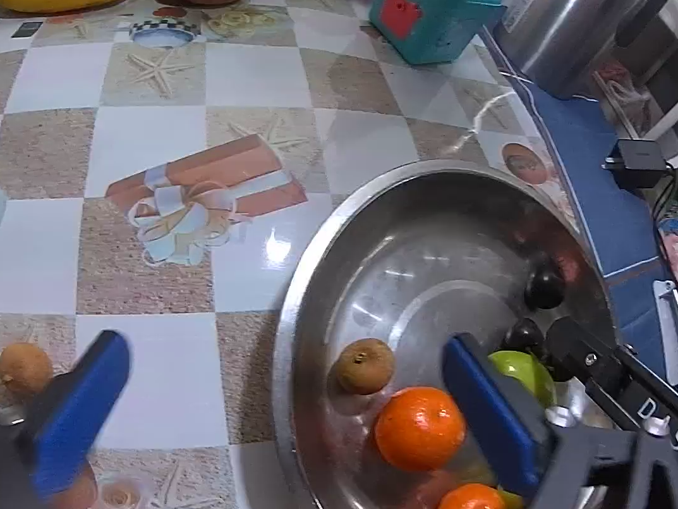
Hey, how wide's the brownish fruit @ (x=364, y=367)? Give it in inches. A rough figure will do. 1 inch
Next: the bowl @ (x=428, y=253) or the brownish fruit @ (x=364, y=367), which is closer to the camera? the brownish fruit
